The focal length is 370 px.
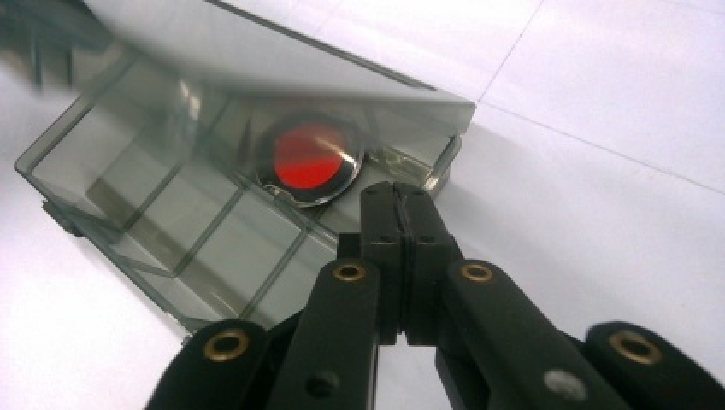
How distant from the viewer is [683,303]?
0.153 m

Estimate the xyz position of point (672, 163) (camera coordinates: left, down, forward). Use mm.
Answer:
(-146, -20, 174)

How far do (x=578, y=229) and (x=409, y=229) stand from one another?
12.3 cm

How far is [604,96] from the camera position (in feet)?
0.630

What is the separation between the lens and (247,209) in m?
0.206

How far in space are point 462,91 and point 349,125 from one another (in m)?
0.070

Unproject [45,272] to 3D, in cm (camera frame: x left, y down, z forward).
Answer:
(18.7, 4.0, 21.8)

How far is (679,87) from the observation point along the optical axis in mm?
186

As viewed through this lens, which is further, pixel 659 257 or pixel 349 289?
pixel 659 257

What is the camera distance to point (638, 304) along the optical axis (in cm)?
15.5

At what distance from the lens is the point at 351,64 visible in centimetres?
23.2

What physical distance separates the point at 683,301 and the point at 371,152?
0.152 meters

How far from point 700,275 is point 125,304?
10.83 inches

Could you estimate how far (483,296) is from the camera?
66 millimetres

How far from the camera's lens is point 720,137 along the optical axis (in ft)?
0.571

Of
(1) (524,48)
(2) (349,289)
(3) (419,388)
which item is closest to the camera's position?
(2) (349,289)

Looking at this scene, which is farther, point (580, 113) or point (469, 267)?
point (580, 113)

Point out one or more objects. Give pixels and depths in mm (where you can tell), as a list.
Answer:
- lid (259,58)
- disc (310,158): 199 mm
